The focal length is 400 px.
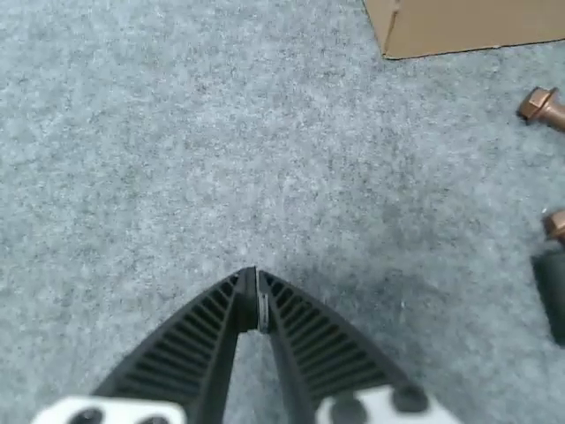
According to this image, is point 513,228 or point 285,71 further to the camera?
point 285,71

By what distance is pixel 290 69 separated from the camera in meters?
0.229

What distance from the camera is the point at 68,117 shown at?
0.214 metres

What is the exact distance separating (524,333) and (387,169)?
9.1 centimetres

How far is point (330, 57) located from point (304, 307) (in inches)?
6.75

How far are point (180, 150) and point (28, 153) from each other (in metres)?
0.078

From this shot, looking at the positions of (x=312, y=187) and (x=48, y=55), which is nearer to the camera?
(x=312, y=187)

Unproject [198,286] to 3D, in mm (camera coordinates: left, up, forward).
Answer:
(36, -33, 173)

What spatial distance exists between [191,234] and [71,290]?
55 millimetres

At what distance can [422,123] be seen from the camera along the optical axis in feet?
0.691

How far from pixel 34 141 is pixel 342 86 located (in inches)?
6.57

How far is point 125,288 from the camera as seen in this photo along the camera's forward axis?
173mm

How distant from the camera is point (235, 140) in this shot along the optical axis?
0.207 m

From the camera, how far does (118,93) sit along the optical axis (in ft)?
0.728

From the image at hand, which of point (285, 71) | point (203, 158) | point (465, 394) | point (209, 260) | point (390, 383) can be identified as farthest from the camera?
point (285, 71)

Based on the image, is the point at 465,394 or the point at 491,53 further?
the point at 491,53

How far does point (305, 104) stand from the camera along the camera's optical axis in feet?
0.714

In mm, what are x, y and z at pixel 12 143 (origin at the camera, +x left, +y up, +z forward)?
(140, 35, 208)

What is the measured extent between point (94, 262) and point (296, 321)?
4.51 inches

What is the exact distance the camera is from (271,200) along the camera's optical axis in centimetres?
19.1

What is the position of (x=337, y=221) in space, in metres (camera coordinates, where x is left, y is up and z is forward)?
(-0.026, -0.005, 0.186)

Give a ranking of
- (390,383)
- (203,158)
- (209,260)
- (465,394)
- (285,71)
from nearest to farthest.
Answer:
(390,383) < (465,394) < (209,260) < (203,158) < (285,71)

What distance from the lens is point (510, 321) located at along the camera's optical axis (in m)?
0.165
